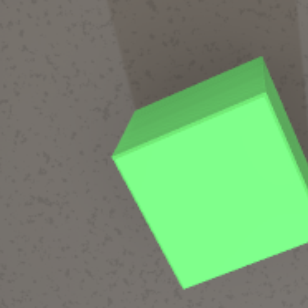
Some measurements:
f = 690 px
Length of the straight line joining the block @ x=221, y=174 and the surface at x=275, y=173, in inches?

0.6 in.

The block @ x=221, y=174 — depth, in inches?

7.5 in.

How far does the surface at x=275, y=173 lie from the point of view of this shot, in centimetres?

18.7 cm.

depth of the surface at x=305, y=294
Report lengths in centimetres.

25.1 cm.

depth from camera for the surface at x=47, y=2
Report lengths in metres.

0.226 m.

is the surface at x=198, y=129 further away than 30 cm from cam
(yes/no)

No.

